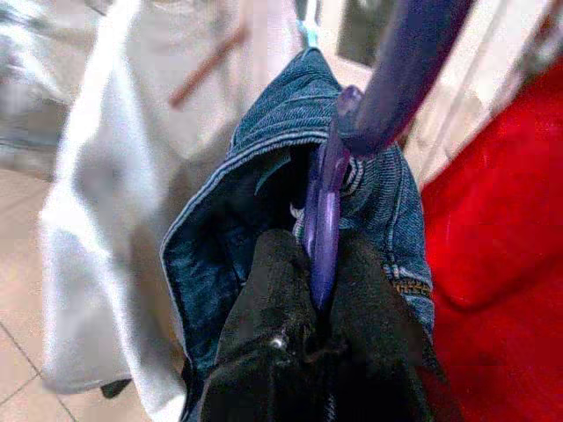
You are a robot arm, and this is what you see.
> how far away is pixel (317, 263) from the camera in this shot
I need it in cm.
7.4
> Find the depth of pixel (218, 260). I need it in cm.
14.7
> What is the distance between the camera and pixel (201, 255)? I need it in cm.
14.1
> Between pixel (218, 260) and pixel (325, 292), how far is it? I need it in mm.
84
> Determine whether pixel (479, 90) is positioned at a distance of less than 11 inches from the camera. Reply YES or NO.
NO.
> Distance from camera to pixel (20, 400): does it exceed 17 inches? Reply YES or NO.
YES.
